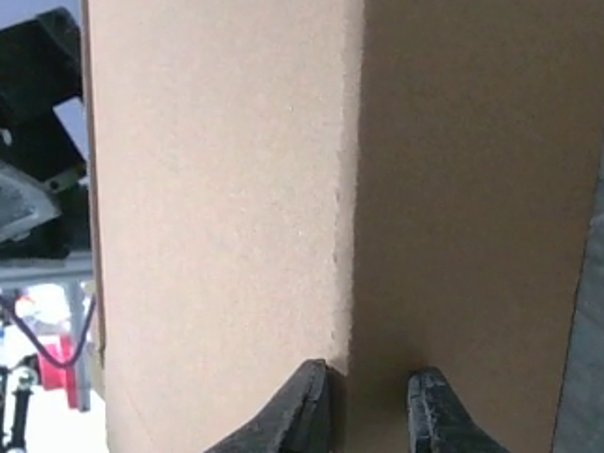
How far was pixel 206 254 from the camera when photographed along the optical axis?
0.214m

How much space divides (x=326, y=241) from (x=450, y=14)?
0.153 feet

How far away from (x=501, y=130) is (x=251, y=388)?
0.093m

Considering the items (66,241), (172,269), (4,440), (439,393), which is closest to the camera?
(439,393)

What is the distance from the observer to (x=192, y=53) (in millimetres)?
208

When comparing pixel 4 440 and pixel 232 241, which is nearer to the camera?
pixel 232 241

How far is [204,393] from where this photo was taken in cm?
22.8

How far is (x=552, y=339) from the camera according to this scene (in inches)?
6.40

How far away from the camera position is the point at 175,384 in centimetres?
25.8

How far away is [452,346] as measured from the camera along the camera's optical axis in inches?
5.88

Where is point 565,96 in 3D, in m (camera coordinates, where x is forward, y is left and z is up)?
(0.145, -0.052, 0.026)

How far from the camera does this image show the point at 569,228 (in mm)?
155

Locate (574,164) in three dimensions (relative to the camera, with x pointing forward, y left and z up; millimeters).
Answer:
(151, -57, 13)

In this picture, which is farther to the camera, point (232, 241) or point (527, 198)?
point (232, 241)

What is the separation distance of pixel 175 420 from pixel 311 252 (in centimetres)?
13.7

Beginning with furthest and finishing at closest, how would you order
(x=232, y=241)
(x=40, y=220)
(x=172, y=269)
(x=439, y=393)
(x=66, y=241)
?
(x=66, y=241) > (x=40, y=220) > (x=172, y=269) > (x=232, y=241) > (x=439, y=393)

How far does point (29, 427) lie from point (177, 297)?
146.8cm

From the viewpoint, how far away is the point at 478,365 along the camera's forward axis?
0.506 feet

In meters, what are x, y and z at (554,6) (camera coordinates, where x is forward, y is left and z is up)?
(0.137, -0.047, 0.041)

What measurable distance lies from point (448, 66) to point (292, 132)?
3.6 centimetres

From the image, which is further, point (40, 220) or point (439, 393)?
point (40, 220)

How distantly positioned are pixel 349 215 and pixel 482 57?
3.8 cm

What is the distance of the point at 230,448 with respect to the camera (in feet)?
0.325
